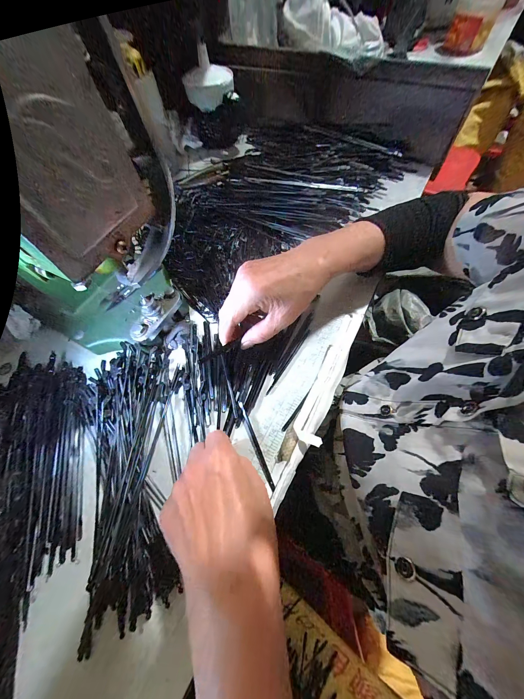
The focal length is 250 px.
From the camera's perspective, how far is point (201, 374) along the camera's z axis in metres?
0.296

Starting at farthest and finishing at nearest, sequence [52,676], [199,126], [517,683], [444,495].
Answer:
[199,126] → [52,676] → [444,495] → [517,683]

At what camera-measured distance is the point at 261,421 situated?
0.271 metres

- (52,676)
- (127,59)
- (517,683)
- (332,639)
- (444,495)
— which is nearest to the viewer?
(517,683)

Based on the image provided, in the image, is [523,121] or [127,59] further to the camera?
[523,121]

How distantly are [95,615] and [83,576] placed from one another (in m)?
0.064

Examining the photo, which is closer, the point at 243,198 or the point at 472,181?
the point at 243,198

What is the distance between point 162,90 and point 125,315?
42.2cm

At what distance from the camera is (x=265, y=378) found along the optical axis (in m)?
0.292

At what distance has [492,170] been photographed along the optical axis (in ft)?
3.469

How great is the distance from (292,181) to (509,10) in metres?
1.069

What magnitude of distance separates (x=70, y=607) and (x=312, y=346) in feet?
1.112

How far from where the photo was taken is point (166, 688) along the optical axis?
0.638 feet

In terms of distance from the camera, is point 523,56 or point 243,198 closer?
point 243,198

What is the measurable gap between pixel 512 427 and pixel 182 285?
0.371 meters

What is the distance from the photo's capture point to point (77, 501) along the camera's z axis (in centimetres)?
25.2

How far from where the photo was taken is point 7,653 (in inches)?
7.96

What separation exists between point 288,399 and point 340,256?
160 millimetres

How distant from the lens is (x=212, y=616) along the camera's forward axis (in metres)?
0.137

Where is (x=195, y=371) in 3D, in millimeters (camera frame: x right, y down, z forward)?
(-80, 27, 298)

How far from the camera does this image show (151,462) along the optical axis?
10.27 inches

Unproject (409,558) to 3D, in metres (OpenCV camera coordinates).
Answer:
(0.094, 0.134, 0.159)

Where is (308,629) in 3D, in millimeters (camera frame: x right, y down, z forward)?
(67, 405, 358)
